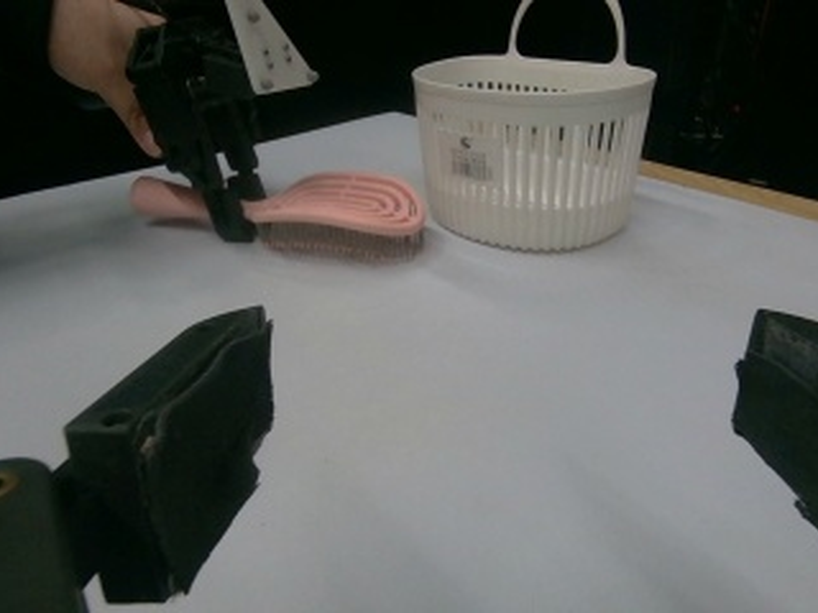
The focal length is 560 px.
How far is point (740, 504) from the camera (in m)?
0.193
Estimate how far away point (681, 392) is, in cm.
24.4
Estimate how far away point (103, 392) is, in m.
0.258
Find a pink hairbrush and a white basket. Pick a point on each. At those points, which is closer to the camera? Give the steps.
Pink hairbrush: pixel (343, 213), depth ~ 36.1 cm
White basket: pixel (532, 121), depth ~ 31.1 cm
Comparison: 31.1 < 36.1
Answer: white basket
